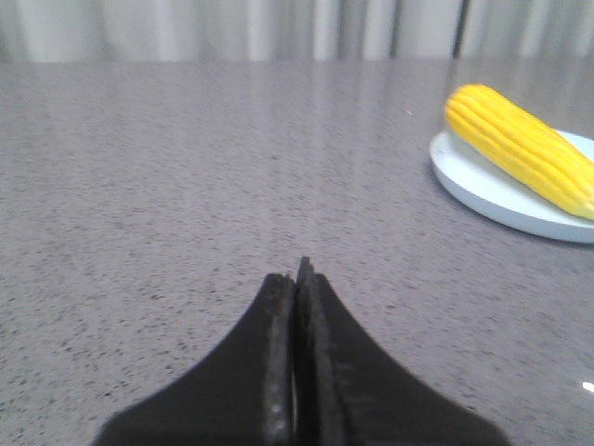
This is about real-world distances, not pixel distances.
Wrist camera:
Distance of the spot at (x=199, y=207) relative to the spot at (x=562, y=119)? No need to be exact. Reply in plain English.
Just about 450 mm.
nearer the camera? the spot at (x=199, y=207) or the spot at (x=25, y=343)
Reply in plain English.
Closer: the spot at (x=25, y=343)
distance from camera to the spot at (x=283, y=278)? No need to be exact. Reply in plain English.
About 112 mm from the camera.
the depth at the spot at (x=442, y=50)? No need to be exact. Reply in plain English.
It's about 771 mm away.
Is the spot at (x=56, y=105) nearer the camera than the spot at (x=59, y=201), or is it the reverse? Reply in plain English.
the spot at (x=59, y=201)
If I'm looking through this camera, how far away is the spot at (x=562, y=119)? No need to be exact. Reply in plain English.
Roughly 545 mm.
